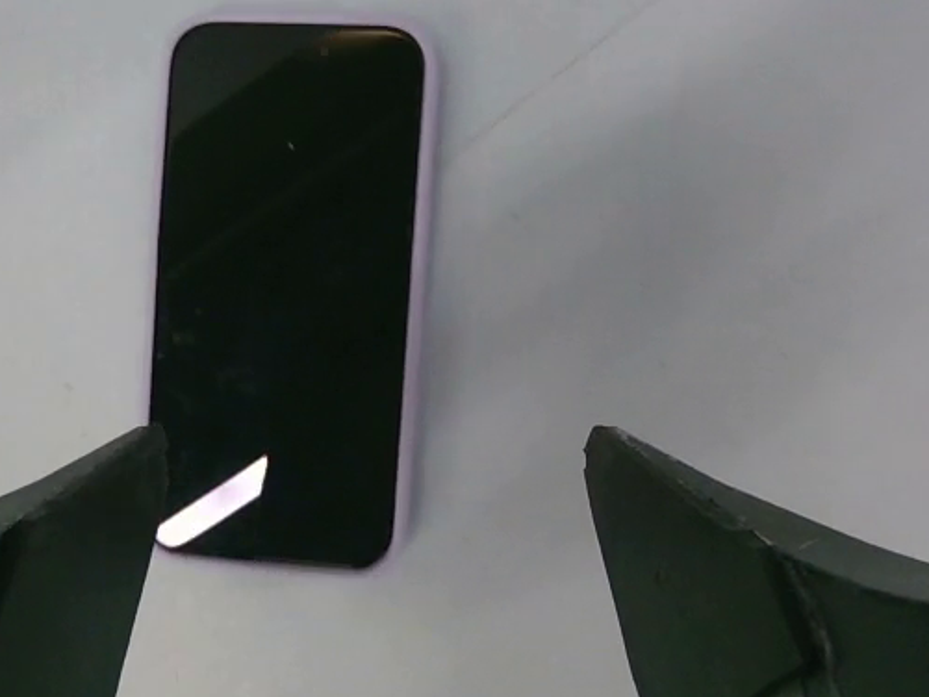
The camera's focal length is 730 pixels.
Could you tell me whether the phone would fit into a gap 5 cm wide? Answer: no
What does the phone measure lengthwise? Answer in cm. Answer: 15.2 cm
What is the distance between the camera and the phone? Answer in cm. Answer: 20.4 cm
